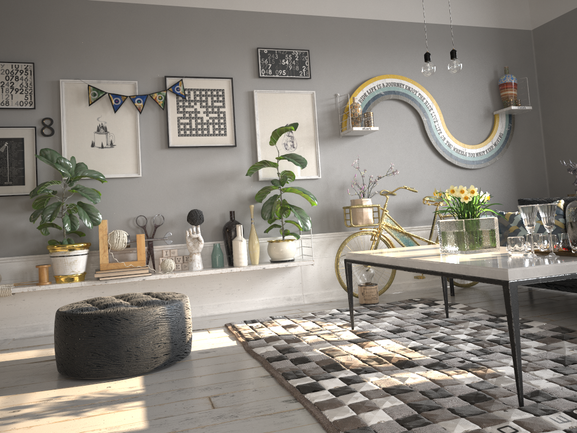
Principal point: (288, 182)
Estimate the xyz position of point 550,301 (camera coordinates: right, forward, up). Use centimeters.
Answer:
(197, 375, -89)

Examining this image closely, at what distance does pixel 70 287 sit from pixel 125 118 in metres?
1.38

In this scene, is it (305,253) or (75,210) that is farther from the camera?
(305,253)

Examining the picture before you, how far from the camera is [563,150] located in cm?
510

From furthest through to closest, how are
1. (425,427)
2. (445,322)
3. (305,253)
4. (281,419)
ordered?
(305,253) > (445,322) > (281,419) > (425,427)

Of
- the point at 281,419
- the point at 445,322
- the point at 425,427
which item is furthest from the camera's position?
the point at 445,322

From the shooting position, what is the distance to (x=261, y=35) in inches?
177

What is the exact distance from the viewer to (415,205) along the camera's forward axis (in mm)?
4804

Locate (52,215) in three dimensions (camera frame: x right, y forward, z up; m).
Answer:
(-1.64, 3.45, -0.23)

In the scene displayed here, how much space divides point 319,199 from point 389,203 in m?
0.71

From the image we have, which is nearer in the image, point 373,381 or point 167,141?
point 373,381

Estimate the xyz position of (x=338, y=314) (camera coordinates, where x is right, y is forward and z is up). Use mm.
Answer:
(366, 3660, -972)

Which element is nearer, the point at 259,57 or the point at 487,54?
the point at 259,57

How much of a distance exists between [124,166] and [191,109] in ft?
2.40

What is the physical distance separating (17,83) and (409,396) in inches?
140

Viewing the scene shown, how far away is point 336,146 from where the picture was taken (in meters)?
4.61

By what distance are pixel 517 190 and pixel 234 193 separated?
2.98 metres

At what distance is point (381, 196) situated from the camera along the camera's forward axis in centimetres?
470

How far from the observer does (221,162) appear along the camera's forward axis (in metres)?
4.27

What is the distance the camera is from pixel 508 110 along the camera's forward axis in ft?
16.4

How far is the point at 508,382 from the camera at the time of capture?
2.03 m

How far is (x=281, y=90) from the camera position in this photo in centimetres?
446

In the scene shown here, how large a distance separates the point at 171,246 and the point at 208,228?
0.34m
